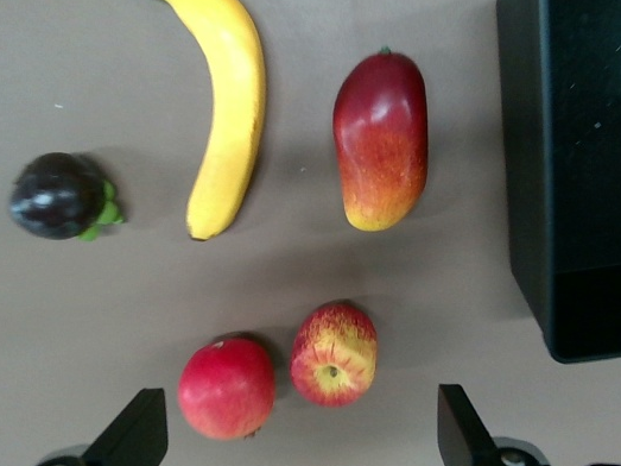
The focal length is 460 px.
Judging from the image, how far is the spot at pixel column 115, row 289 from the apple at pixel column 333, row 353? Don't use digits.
Twenty centimetres
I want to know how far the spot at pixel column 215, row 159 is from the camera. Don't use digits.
Thirty-two centimetres
